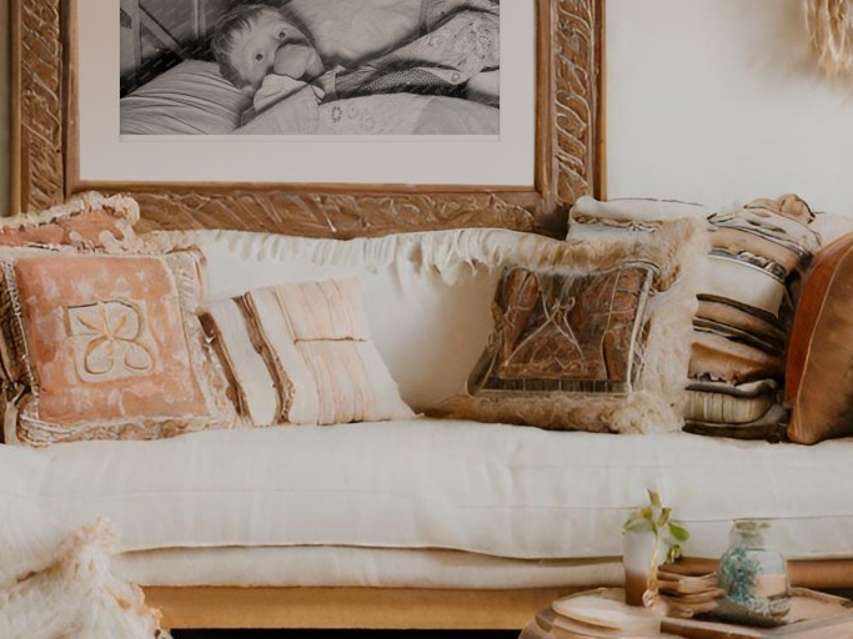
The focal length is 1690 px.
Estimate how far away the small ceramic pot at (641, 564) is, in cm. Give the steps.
Opposite edges: (641, 530), (639, 607)
Real size ≈ 11.1 cm
Size in pixels = √((641 − 639)² + (607 − 530)²) = 77 px
Distance = focal length × real size / size in pixels = 1690 × 11.1 / 77 = 243.6 cm
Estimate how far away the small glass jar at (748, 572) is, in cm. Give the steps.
Opposite edges: (752, 519), (752, 625)
Real size ≈ 14.5 cm
Size in pixels = 625 − 519 = 106 px
Distance = focal length × real size / size in pixels = 1690 × 14.5 / 106 = 231.2 cm
